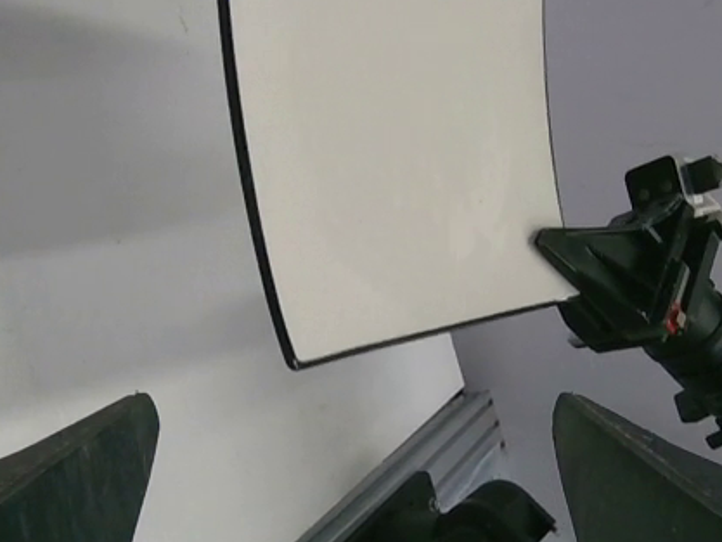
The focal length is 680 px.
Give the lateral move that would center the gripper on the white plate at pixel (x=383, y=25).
1.3 centimetres right
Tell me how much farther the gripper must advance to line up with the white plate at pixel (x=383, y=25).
22.0 centimetres
